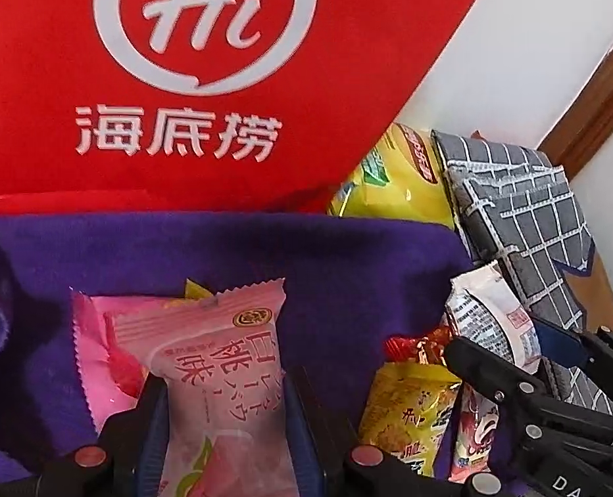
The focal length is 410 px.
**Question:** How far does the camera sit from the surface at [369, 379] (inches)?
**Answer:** 9.4 inches.

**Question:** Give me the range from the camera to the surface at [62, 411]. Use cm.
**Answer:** 15.4 centimetres.

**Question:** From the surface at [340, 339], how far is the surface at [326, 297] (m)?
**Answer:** 0.029 metres.

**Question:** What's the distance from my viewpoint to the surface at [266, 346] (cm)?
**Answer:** 11.8 centimetres.

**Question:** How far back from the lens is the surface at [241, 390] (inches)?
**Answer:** 4.3 inches.

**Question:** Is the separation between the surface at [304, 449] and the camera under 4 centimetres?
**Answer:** No.

